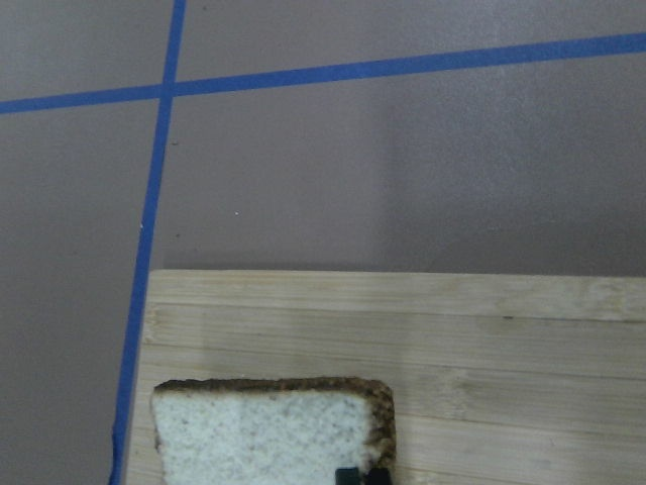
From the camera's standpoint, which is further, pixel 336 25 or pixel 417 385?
pixel 336 25

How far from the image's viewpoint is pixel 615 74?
0.232 meters

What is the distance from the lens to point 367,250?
0.252 metres

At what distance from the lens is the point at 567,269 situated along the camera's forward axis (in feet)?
0.724

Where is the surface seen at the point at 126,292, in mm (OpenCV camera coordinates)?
(-124, 32, 294)

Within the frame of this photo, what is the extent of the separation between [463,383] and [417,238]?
2.98 inches

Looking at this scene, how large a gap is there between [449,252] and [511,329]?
5.0 cm

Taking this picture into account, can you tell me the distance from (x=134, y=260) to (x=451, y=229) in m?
0.195

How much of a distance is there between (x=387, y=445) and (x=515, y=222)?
129 millimetres

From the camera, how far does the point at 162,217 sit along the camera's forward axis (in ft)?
0.974

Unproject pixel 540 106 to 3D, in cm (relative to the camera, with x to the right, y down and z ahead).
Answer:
(11.1, -6.9, 23.9)

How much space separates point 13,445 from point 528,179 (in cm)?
34.9

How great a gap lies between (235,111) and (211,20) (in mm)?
73

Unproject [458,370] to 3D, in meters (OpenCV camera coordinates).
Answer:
(0.061, 0.058, 0.210)

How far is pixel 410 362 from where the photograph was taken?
0.217 meters

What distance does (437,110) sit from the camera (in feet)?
0.839

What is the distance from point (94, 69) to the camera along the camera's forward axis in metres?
0.341

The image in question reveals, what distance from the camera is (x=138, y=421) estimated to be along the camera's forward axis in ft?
0.839

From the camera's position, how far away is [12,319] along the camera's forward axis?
31.8 centimetres

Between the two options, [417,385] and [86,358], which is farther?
[86,358]

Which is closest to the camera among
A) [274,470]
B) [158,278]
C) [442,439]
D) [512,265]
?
[274,470]

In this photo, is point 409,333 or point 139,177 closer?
point 409,333

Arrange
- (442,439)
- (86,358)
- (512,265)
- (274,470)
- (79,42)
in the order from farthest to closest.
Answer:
(79,42) > (86,358) > (512,265) > (442,439) > (274,470)
